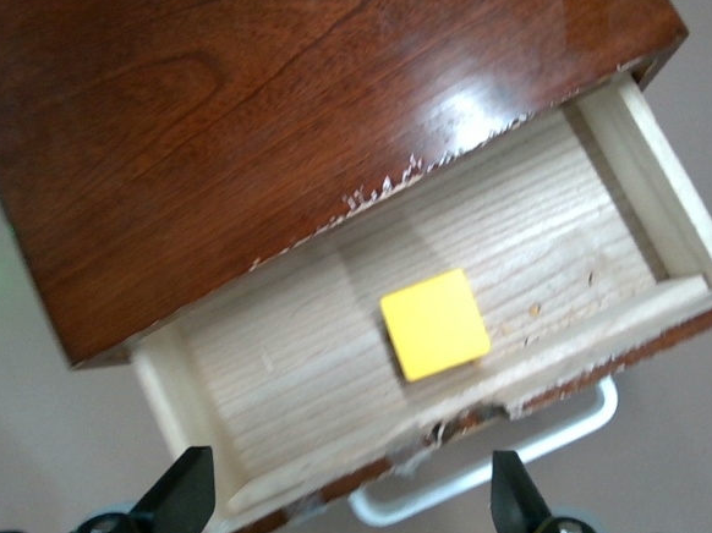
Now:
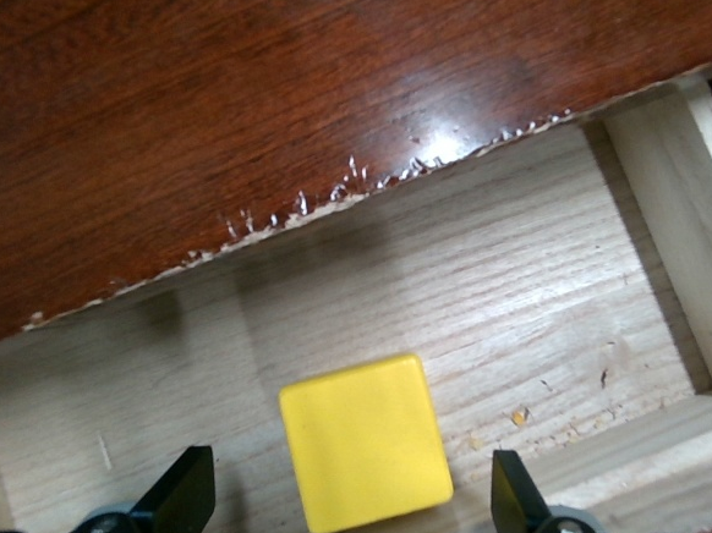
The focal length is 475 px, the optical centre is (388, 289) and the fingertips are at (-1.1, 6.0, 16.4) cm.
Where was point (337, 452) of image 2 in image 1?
[418, 331]
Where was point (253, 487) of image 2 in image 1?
[363, 373]
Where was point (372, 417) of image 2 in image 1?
[437, 308]
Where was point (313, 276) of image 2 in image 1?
[386, 233]
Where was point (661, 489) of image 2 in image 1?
[620, 335]
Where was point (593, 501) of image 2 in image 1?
[580, 349]
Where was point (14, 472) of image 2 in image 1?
[214, 378]
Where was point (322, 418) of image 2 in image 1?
[407, 311]
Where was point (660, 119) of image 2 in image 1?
[605, 99]
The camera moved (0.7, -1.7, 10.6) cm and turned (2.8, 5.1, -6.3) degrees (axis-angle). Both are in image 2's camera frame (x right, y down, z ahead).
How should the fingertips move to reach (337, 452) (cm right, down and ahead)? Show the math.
Match in image 1: (418, 331)
Lens distortion: small
With the camera's turn undone = (418, 331) rotated by (-2.8, -5.1, 6.3) degrees = (370, 355)
Parallax in y = 355 − 452 = -97 px
Pixels from centre = 355 − 289 = 66 px
Depth = (focal length × move down − pixels from centre × move ahead) / parallax = (475 × (-1.7) − 66 × 10.6) / (-97) = (-807.5 − 699.6) / (-97) = -1507.1 / (-97) = 15.5 cm
Right of the camera = (x − centre x) × depth / focal length = (337 − 388) × 15.5 / 475 = -1.7 cm
Down from the camera = (y − centre y) × depth / focal length = (452 − 289) × 15.5 / 475 = 5.3 cm
Offset = (right, down, depth) − fingertips = (-1.7, 5.3, 15.5) − (-1.1, 6.0, 16.4) = (-0.6, -0.7, -0.9) cm
Between the fingers? yes
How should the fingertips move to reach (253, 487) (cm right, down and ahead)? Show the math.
Match in image 1: (363, 373)
Lens distortion: small
With the camera's turn undone = (363, 373) rotated by (-2.8, -5.1, 6.3) degrees = (309, 392)
Parallax in y = 392 − 487 = -95 px
Pixels from centre = 392 − 289 = 103 px
Depth = (focal length × move down − pixels from centre × move ahead) / parallax = (475 × (-1.7) − 103 × 10.6) / (-95) = (-807.5 − 1091.8) / (-95) = -1899.3 / (-95) = 20.0 cm
Right of the camera = (x − centre x) × depth / focal length = (253 − 388) × 20.0 / 475 = -5.7 cm
Down from the camera = (y − centre y) × depth / focal length = (487 − 289) × 20.0 / 475 = 8.3 cm
Offset = (right, down, depth) − fingertips = (-5.7, 8.3, 20.0) − (-1.1, 6.0, 16.4) = (-4.6, 2.3, 3.6) cm
Between the fingers? no
